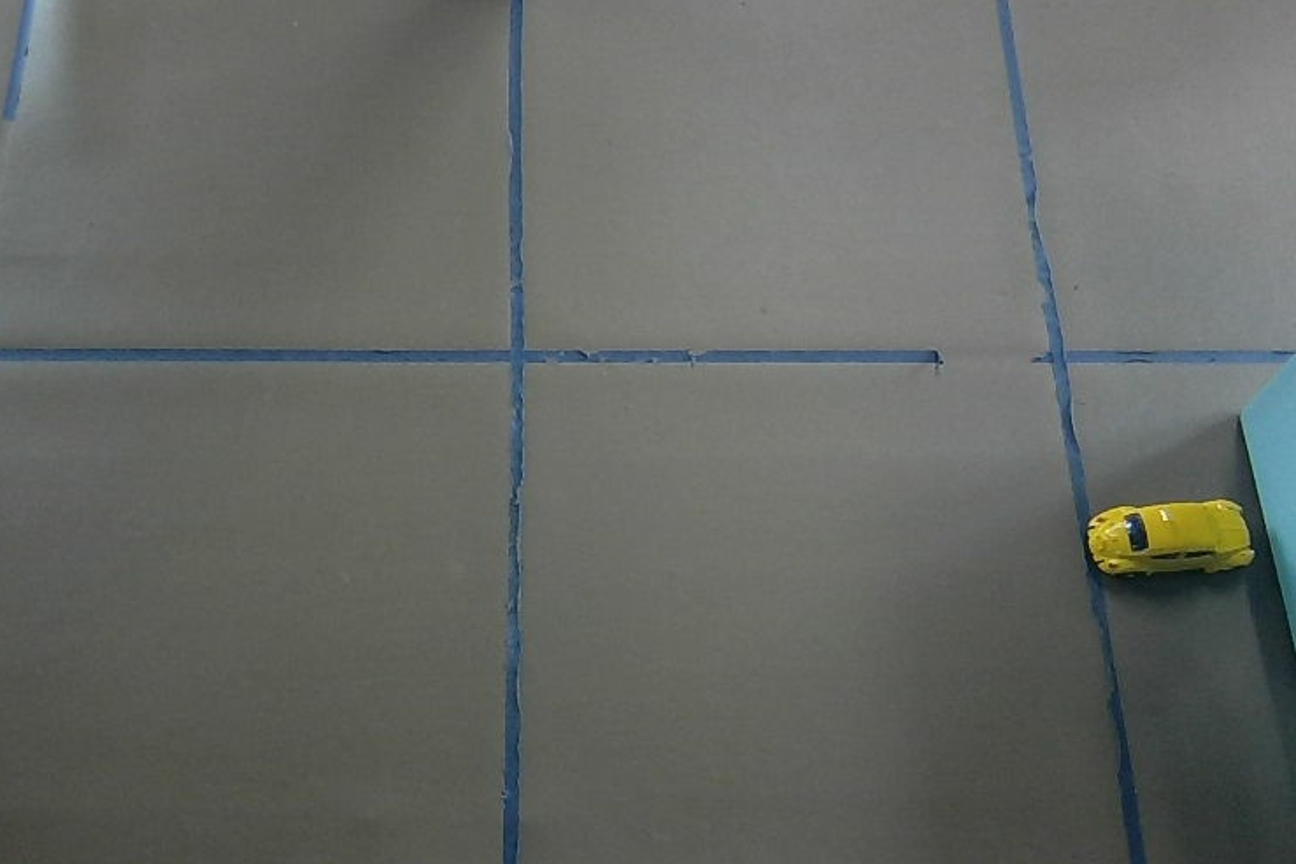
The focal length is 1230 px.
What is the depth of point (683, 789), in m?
0.79
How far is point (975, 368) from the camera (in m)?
0.90
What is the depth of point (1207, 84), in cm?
98.7
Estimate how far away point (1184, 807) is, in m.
0.79
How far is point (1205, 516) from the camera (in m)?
0.82
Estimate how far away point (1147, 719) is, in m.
0.81
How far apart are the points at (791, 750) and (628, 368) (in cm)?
29.5
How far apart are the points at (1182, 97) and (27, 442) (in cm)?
92.8
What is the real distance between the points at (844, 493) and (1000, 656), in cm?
15.0
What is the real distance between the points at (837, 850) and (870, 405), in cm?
31.5
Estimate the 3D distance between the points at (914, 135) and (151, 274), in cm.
60.4
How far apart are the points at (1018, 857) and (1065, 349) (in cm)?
36.9
